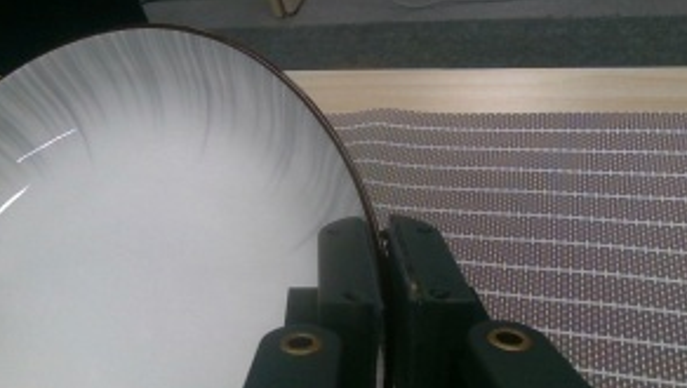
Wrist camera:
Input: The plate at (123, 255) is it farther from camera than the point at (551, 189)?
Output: no
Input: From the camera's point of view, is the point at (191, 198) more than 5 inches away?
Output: yes
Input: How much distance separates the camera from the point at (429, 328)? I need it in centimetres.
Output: ~7.4 centimetres
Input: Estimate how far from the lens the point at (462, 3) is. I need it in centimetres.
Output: ~147.9 centimetres
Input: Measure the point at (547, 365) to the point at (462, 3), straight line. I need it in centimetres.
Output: ~155.2 centimetres
